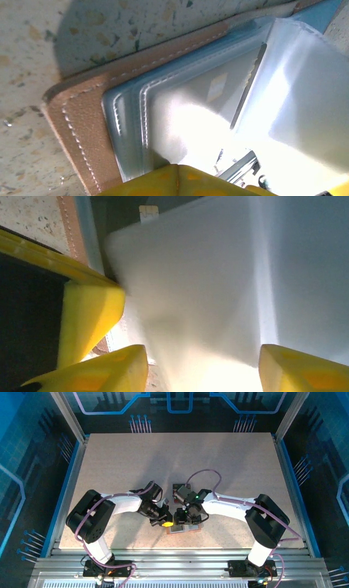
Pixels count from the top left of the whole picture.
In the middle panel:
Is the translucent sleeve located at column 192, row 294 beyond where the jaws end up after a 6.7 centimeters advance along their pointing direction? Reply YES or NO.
NO.

